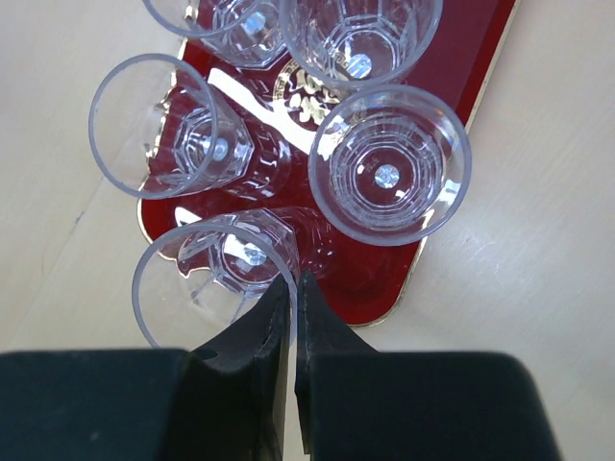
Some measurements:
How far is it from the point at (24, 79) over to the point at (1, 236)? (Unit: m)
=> 0.115 m.
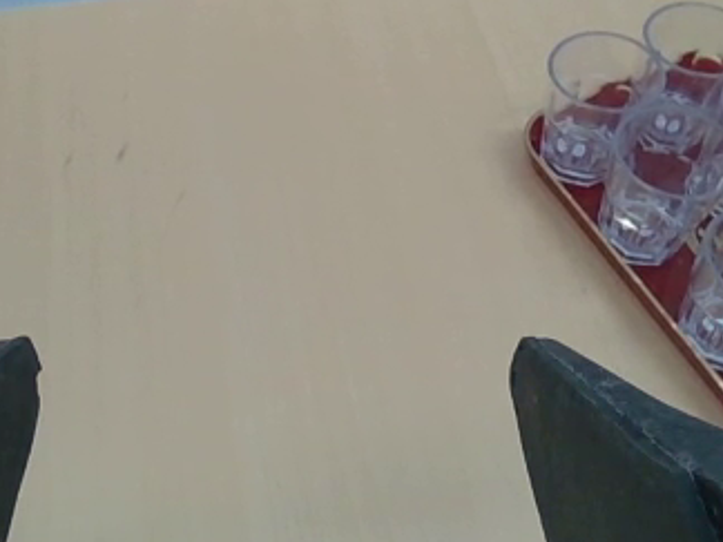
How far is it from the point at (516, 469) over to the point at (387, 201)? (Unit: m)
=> 0.176 m.
